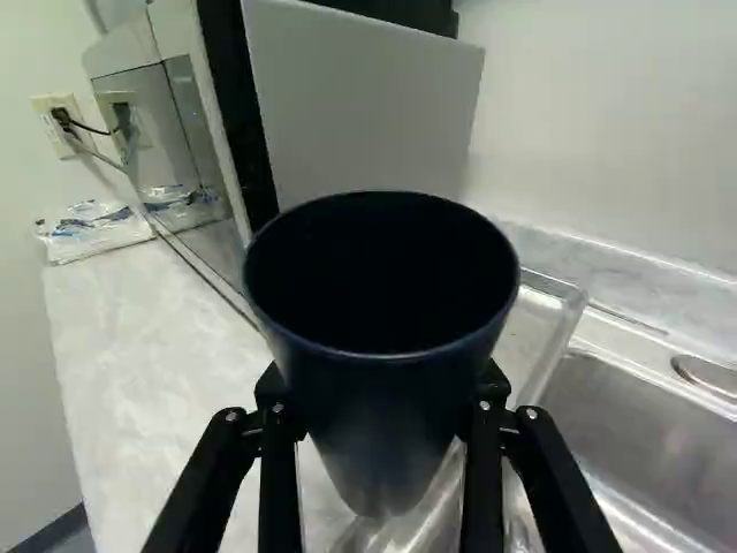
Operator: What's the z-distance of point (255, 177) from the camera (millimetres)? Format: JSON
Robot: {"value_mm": 201}
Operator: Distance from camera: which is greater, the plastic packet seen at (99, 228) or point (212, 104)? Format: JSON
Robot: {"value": "plastic packet seen at (99, 228)"}
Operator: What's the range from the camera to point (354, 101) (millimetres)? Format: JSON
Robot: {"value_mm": 216}
